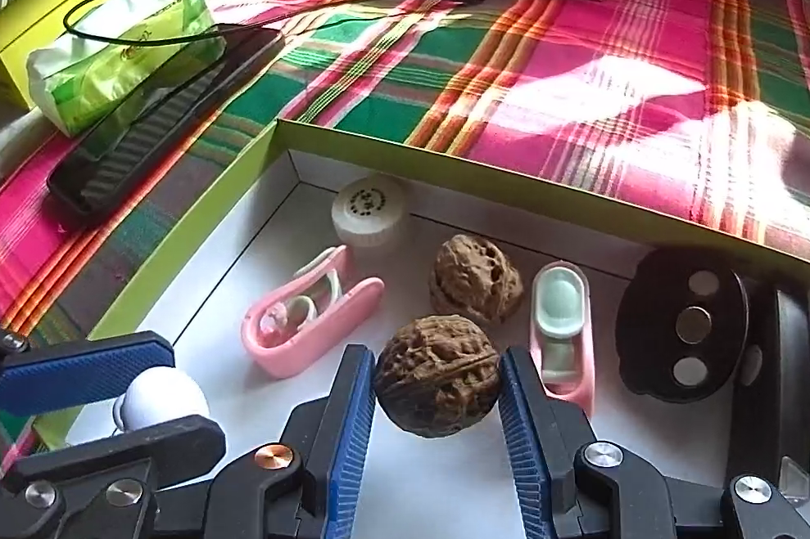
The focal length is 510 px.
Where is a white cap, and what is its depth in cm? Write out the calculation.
Pixel: (368, 214)
Endpoints: (332, 212), (406, 212)
Size in pixels = 406 − 332 = 74 px
Physical size ≈ 2.6 cm
Depth = focal length × physical size ÷ size in pixels = 510 × 2.6 ÷ 74 = 17.9 cm
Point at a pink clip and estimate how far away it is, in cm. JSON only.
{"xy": [282, 333], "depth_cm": 15.3}
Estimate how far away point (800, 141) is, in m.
0.20
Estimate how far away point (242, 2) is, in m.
0.36
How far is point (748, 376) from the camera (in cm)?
12.4
